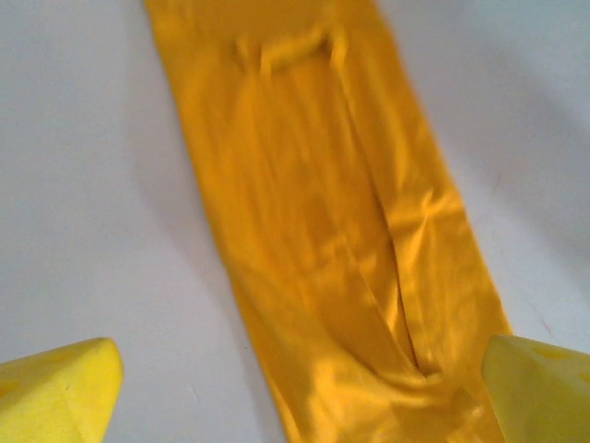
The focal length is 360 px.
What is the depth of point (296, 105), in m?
0.349
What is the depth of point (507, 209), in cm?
34.8
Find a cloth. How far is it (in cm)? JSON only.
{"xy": [323, 231], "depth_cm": 32.2}
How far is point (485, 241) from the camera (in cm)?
33.8
